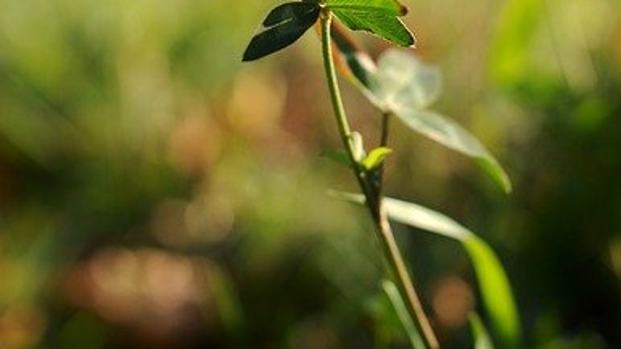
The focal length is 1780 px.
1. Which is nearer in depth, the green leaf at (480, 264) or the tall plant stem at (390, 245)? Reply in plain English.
The tall plant stem.
